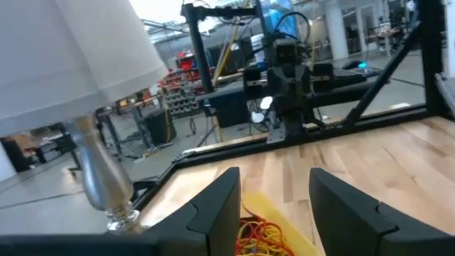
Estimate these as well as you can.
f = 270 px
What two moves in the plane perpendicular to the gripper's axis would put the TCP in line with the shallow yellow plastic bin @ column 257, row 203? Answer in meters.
Left by 0.002 meters / down by 0.176 meters.
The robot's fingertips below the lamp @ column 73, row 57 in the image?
Yes.
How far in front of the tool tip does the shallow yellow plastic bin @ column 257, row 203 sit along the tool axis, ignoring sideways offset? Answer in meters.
Approximately 0.237 meters.
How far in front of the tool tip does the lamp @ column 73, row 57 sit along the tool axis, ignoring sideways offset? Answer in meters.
Approximately 0.167 meters.
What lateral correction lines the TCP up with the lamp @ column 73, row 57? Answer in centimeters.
Left by 18.3 centimeters.
